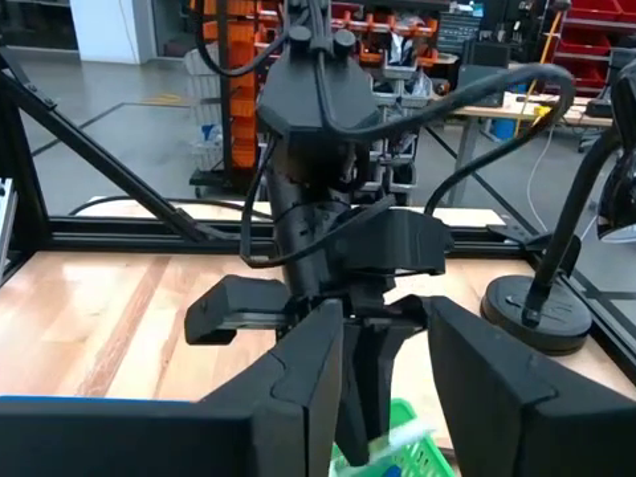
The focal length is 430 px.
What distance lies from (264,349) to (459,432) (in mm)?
401

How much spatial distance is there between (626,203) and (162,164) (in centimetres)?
301.3

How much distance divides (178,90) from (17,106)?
4460 mm

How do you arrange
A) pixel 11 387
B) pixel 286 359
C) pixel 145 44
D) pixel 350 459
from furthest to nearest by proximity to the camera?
pixel 145 44, pixel 11 387, pixel 350 459, pixel 286 359

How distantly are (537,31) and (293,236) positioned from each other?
397.0 cm

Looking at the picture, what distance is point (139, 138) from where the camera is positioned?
3449mm

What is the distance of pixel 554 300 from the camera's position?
1.704 ft

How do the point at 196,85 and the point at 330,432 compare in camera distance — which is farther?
the point at 196,85

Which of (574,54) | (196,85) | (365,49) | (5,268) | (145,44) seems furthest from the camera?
(145,44)

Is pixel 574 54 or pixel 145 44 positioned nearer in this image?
pixel 574 54

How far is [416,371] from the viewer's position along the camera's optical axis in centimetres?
44.5

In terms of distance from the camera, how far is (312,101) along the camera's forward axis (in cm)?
23.8

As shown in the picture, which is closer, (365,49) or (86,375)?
(86,375)

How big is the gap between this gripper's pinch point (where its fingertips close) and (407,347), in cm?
39.1

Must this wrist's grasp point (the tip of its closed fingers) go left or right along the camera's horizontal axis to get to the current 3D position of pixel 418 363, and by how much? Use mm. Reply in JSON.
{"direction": "right", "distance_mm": 91}

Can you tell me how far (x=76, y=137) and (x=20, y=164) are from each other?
8.4 cm

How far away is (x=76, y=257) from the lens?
1.988ft

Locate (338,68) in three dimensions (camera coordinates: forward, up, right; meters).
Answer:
(0.253, 0.100, 0.012)

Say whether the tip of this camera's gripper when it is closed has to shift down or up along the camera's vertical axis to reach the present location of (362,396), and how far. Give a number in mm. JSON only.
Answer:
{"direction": "down", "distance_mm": 76}

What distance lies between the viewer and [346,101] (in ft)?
0.789

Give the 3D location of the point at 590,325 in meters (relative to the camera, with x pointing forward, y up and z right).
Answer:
(0.480, -0.101, 0.317)

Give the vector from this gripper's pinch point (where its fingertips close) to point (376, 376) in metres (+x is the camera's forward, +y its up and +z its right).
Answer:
(0.148, -0.064, 0.019)

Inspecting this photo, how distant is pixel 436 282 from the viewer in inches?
23.14

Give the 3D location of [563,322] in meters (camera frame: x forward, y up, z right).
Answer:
(0.481, -0.097, 0.285)

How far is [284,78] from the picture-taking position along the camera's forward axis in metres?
0.244

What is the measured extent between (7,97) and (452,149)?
341.4 centimetres

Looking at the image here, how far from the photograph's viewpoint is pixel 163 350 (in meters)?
0.459
